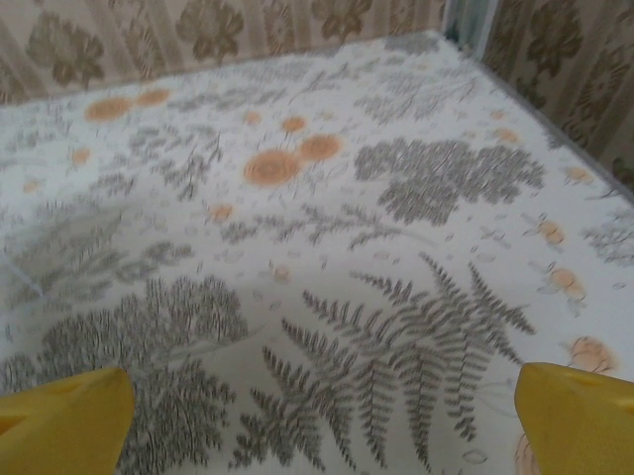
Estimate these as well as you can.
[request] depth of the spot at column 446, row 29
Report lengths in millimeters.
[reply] about 449 millimeters
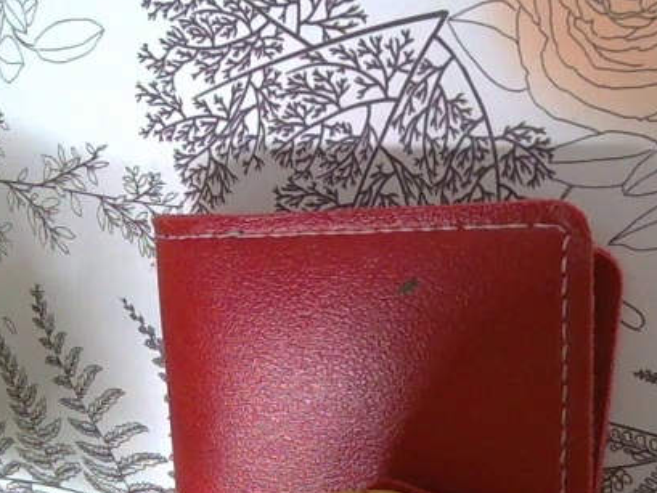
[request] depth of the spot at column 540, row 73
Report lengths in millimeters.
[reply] about 90 millimeters
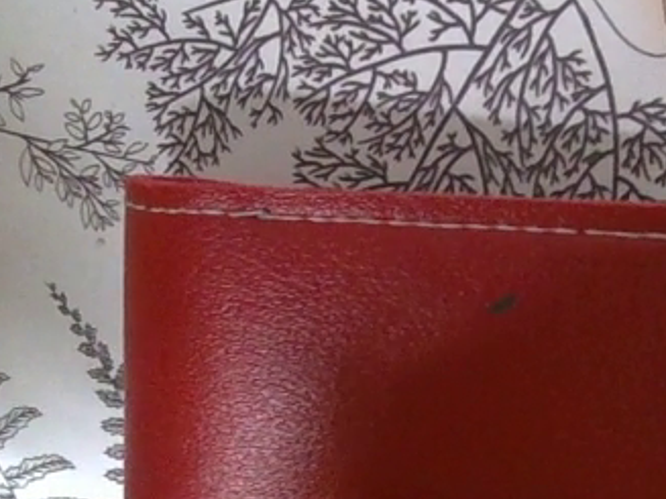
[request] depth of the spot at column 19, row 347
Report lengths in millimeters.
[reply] about 128 millimeters
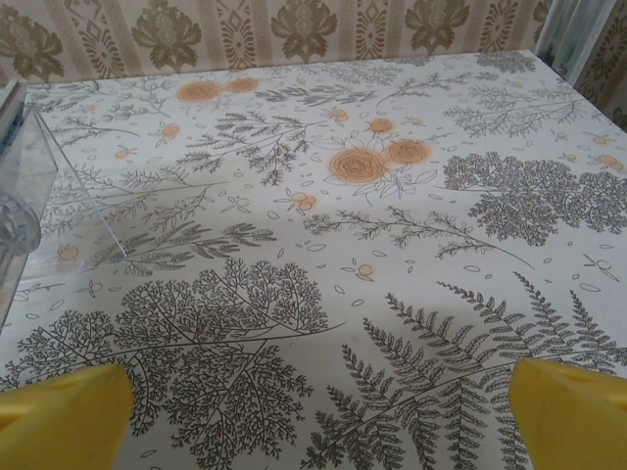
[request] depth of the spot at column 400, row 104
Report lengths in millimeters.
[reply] about 331 millimeters
